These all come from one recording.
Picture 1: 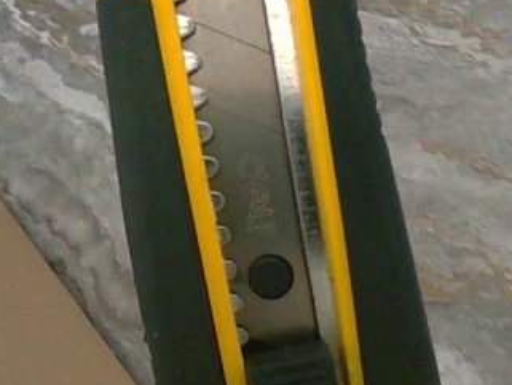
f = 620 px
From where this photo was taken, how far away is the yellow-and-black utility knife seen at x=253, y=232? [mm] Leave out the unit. 80
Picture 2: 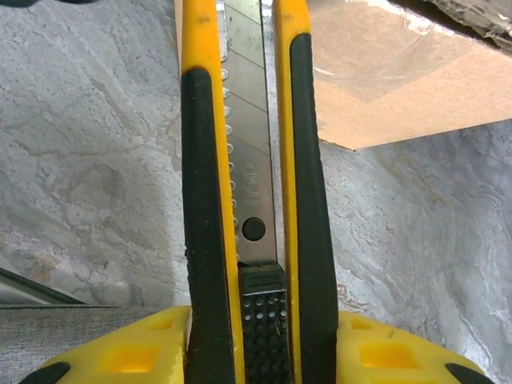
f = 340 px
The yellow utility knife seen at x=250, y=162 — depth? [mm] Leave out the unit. 82
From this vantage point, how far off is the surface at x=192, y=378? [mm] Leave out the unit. 71
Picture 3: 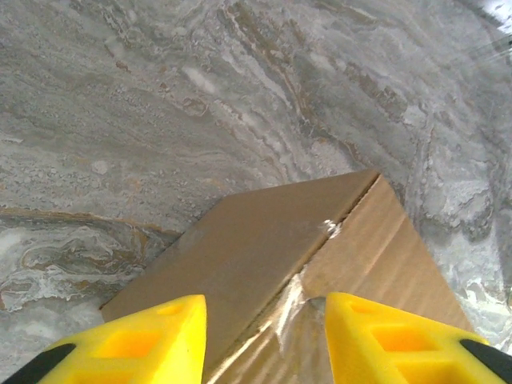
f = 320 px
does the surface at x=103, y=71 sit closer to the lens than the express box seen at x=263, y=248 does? no
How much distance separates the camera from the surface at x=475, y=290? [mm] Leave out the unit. 489
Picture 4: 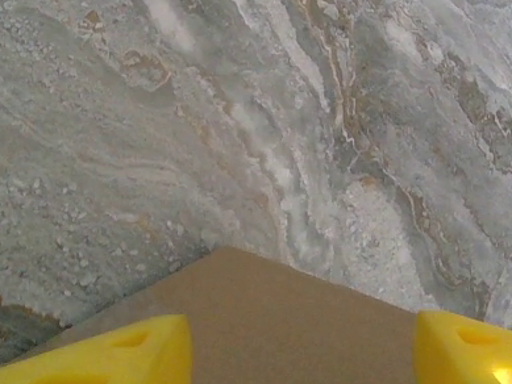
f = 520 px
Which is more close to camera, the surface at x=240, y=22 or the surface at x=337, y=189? surface at x=240, y=22
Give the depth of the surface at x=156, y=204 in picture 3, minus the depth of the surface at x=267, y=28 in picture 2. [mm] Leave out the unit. 169
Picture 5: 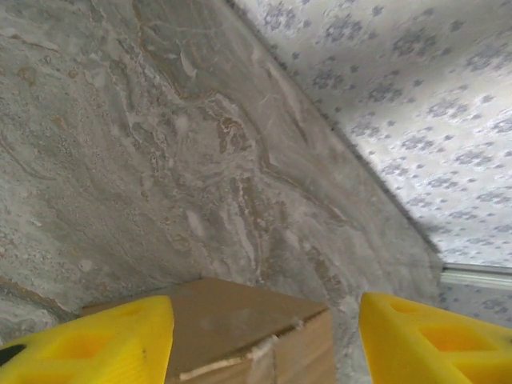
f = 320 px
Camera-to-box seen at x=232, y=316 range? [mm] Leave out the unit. 224
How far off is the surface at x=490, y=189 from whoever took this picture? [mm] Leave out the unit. 540
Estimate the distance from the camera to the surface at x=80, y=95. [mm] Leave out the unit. 284
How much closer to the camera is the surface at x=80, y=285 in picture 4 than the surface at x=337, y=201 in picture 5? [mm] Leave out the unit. 301
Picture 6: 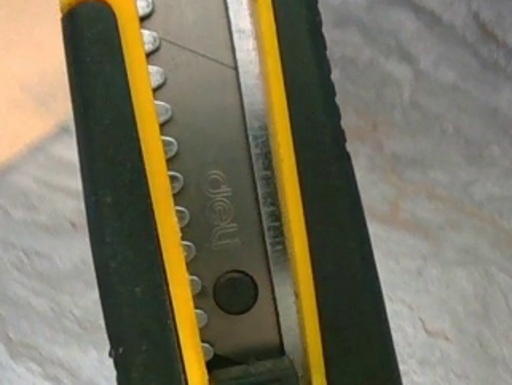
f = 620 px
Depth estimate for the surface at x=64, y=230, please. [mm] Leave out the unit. 269
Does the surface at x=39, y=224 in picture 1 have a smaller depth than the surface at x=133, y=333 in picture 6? no
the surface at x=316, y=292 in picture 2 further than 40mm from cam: yes
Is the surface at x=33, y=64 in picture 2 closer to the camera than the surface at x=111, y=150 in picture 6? no
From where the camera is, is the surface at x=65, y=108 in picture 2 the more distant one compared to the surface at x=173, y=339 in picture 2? yes
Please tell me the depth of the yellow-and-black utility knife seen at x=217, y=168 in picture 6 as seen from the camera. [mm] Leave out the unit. 80
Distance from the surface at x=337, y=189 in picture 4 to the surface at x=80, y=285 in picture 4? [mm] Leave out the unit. 144
